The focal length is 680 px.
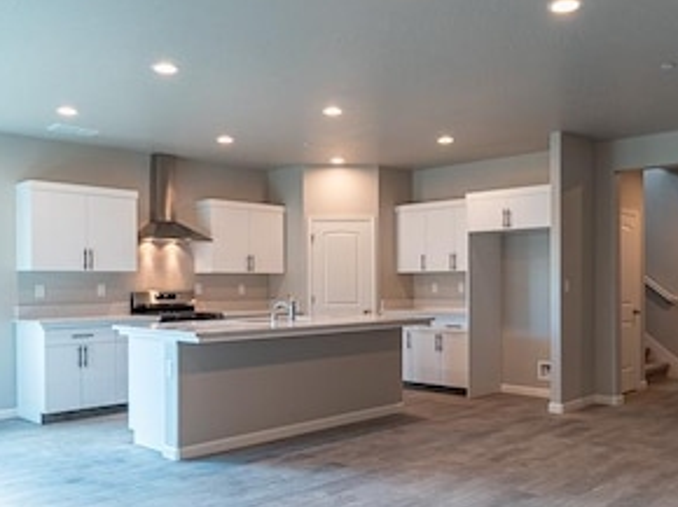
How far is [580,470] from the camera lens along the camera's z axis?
462 cm

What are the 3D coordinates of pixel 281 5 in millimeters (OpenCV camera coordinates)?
(-295, -1302, 3708)

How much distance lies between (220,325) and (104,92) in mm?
2022

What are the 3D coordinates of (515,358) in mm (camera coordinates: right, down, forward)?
(2117, 1271, 7999)

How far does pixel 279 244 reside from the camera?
8840 millimetres

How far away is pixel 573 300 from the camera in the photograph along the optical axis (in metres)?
6.94

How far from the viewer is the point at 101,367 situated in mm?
6844

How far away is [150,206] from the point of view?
7.95 meters

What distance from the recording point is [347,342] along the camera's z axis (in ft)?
20.5

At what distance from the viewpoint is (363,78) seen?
501 centimetres

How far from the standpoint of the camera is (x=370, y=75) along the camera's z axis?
4.95m

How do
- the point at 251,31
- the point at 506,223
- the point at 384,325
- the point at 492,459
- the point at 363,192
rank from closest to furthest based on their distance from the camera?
the point at 251,31 < the point at 492,459 < the point at 384,325 < the point at 506,223 < the point at 363,192

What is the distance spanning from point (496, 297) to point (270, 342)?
3.45 m

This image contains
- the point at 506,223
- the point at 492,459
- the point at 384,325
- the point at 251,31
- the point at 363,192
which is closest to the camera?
the point at 251,31

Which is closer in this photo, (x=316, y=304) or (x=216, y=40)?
(x=216, y=40)

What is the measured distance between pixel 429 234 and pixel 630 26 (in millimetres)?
4783

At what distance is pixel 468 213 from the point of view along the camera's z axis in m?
7.77

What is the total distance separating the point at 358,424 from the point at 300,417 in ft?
2.18

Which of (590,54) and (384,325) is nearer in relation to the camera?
(590,54)

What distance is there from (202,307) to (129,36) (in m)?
4.68

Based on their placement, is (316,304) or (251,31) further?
(316,304)

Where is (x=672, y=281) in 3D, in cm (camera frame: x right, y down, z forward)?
(467, 41, 937)

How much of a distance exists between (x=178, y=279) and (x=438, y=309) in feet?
10.5
